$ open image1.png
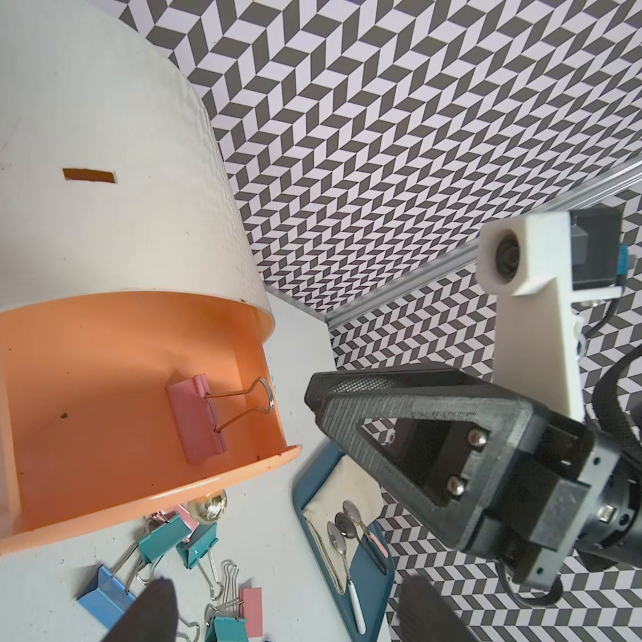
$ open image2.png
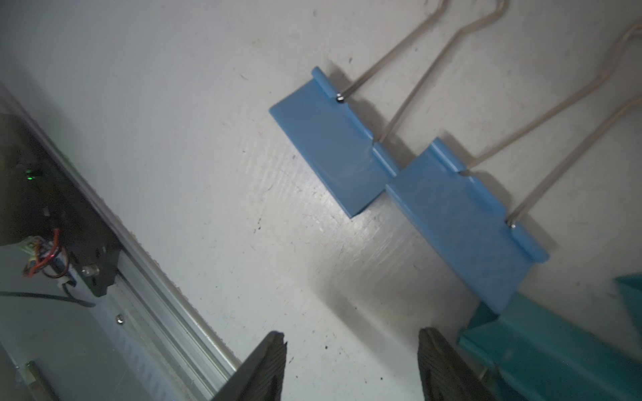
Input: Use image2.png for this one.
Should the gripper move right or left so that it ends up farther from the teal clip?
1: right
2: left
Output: 2
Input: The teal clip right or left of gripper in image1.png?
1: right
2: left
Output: 2
